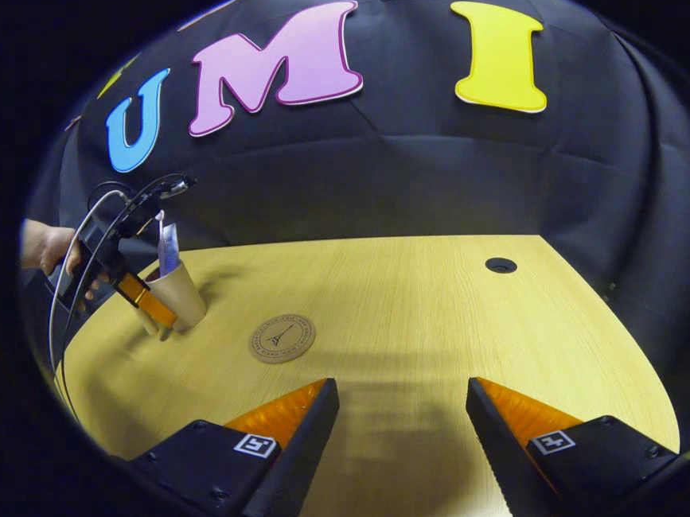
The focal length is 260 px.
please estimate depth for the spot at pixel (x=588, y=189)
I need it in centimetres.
31.5 centimetres
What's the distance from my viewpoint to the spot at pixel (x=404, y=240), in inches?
20.8 inches
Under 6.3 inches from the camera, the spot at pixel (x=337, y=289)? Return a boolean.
false
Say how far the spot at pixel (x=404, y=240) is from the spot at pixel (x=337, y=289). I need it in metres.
0.211 metres
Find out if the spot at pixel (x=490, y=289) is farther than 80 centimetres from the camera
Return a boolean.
false
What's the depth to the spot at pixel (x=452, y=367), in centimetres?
21.9 centimetres
